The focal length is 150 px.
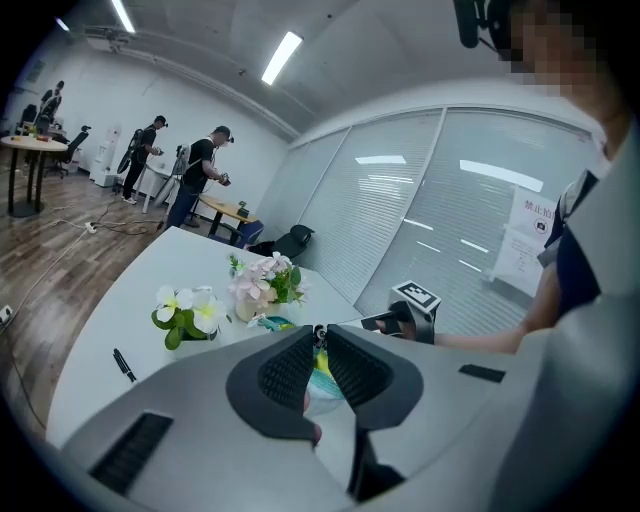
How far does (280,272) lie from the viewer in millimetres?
383

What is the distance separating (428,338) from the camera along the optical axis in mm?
136

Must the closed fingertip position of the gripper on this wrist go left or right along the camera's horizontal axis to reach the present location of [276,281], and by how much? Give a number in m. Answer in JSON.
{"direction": "left", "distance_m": 0.114}

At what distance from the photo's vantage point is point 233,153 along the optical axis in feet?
8.806

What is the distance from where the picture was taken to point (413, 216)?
2.497 feet

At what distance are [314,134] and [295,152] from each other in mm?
594

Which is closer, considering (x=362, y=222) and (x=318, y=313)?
(x=318, y=313)

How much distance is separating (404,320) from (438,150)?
1.137 m

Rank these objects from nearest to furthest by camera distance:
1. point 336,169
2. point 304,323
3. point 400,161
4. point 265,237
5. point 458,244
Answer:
1. point 304,323
2. point 458,244
3. point 400,161
4. point 336,169
5. point 265,237

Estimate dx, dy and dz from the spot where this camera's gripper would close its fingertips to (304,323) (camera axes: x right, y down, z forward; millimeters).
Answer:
(-56, 193, 385)

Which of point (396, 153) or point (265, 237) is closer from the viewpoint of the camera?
point (396, 153)

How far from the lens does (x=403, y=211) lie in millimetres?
813

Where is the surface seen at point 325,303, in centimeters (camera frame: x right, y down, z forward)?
(3.5, 25.3, 73.0)

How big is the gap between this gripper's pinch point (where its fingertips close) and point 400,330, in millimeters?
117

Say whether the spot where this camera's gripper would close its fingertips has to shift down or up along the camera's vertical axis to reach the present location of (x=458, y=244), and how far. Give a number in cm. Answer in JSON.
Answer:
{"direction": "up", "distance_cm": 9.3}

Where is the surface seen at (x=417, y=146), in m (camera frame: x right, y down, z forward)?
(0.707, -0.761, 0.829)

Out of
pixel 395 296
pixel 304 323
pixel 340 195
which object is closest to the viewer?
pixel 395 296

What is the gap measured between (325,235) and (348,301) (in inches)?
23.63

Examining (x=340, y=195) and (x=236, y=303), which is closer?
(x=236, y=303)

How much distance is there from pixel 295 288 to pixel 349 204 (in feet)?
3.229

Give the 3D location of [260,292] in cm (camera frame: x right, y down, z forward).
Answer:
(-13.4, 9.2, 33.0)

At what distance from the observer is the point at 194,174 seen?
1.237 m

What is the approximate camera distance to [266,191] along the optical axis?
3.234 m

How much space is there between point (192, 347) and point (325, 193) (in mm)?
1540

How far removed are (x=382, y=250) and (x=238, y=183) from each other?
11.063 feet

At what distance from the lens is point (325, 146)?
6.186ft

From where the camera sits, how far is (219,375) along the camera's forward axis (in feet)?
0.143
